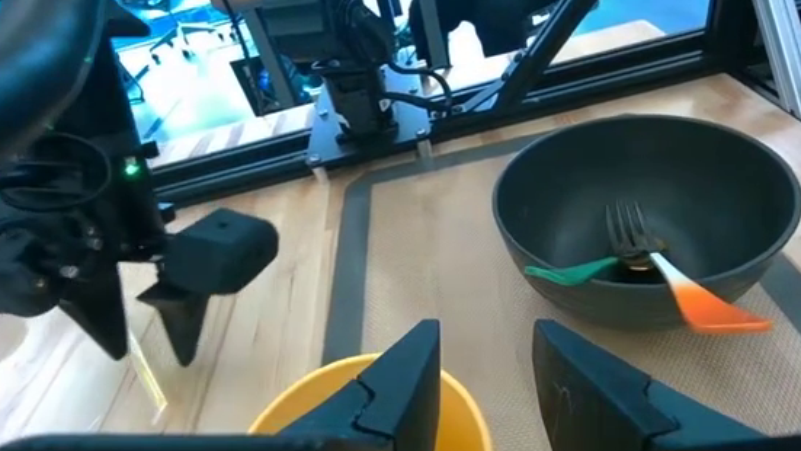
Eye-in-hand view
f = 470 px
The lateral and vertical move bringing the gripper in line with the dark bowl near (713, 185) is 14.8 cm to the right and 0.3 cm up.
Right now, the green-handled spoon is 10.9 cm from the gripper tips.
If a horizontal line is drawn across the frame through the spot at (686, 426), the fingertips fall above it.
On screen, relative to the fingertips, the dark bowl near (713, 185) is higher.
